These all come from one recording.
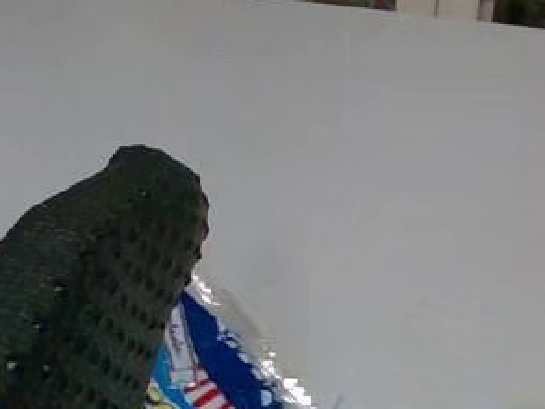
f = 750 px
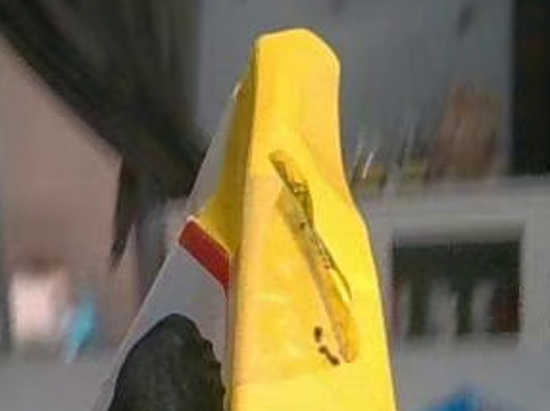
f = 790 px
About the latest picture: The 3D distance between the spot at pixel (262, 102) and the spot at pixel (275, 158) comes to 2.2 cm.
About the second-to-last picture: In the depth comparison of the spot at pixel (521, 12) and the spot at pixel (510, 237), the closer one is the spot at pixel (510, 237).
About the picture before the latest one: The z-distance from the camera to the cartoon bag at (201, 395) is 24.1 cm.
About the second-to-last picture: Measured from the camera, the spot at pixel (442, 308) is 28.0 cm away.
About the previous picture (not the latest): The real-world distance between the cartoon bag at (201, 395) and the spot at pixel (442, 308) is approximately 9.4 cm.
